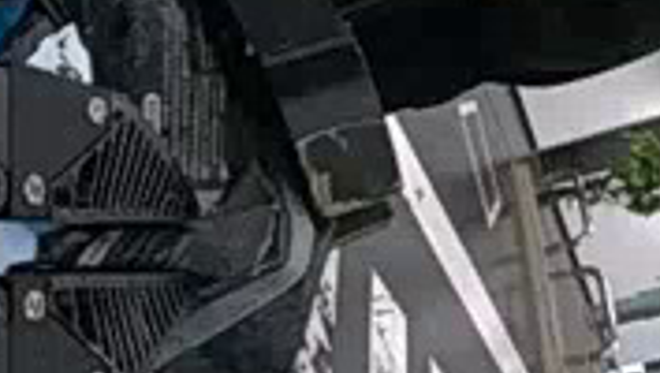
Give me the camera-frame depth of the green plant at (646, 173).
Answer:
856 cm
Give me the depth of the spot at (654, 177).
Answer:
854 cm
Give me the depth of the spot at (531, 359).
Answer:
696 cm
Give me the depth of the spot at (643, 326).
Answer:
858 cm
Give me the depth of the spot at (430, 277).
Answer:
457 cm
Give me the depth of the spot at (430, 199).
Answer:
518 cm
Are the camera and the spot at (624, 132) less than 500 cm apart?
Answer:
No
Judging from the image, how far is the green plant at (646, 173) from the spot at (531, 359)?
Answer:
288 cm
